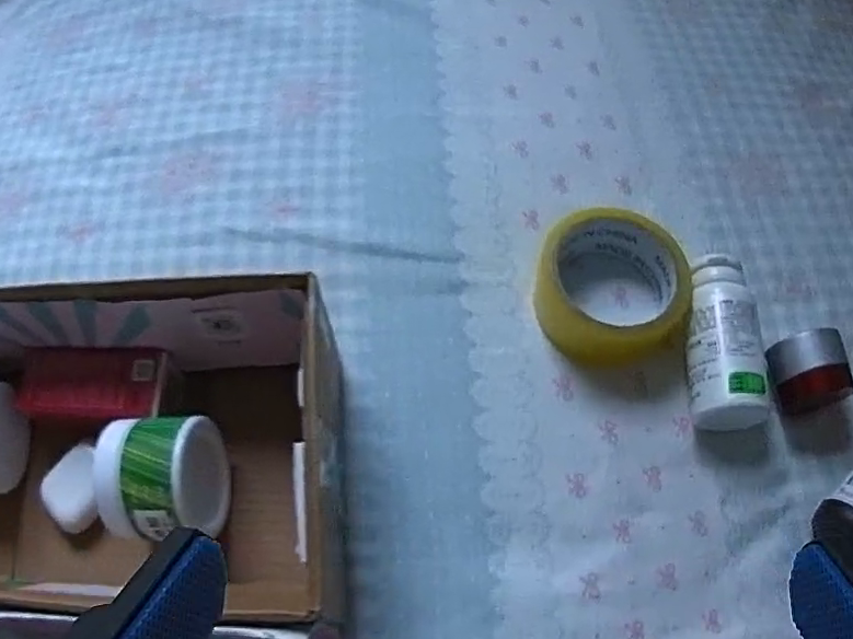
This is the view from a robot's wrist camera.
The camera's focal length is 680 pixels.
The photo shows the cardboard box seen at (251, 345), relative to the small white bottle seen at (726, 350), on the left.
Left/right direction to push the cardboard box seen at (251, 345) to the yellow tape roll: right.
